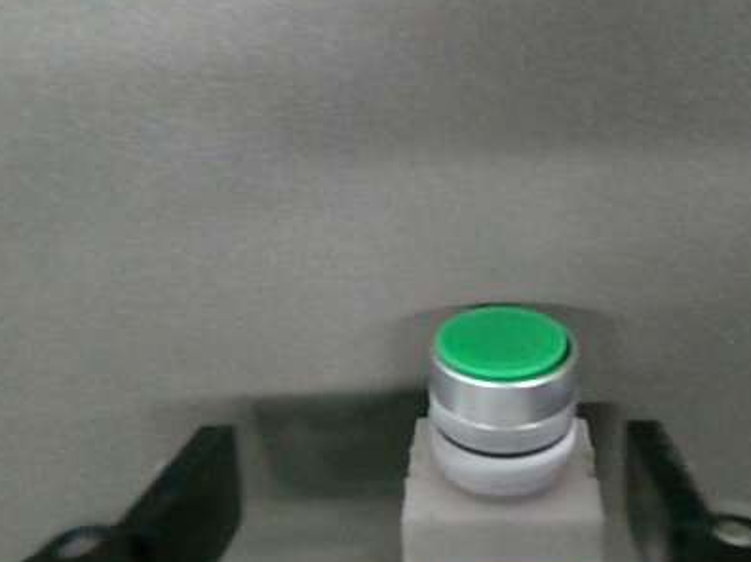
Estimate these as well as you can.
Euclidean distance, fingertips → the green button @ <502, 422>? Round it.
About 4 cm.
